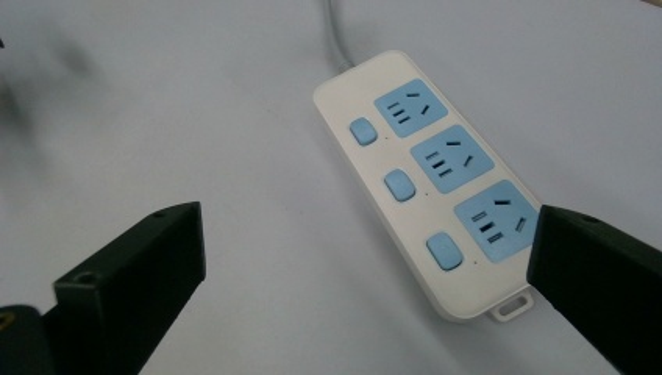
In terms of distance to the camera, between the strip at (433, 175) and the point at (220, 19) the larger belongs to the point at (220, 19).
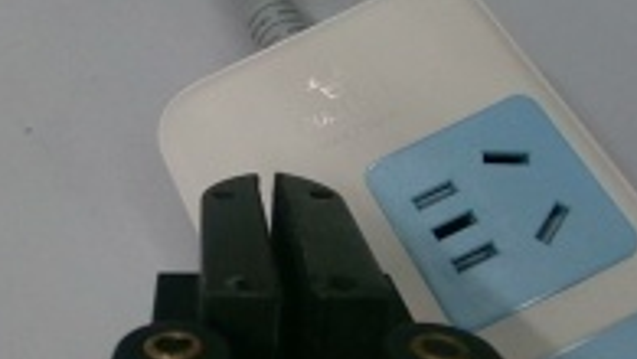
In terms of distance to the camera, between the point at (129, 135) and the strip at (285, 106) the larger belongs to the point at (129, 135).
